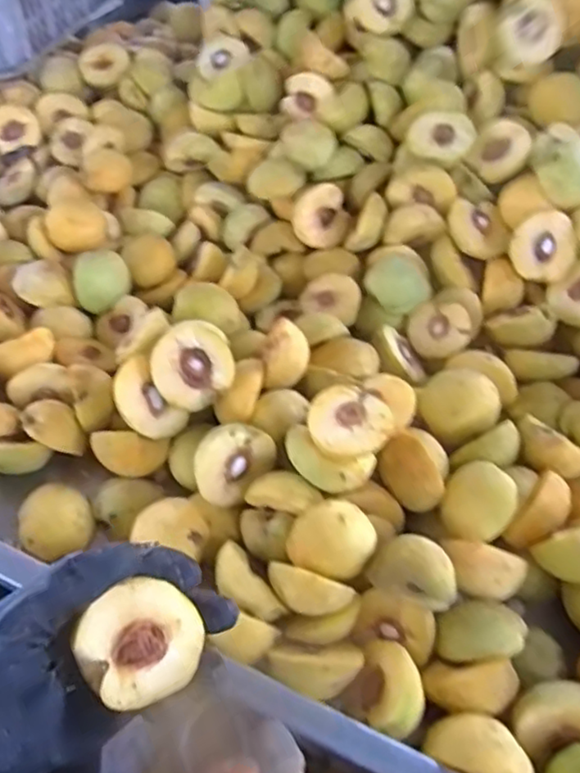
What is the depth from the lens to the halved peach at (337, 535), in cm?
42.7
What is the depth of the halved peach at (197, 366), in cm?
49.6
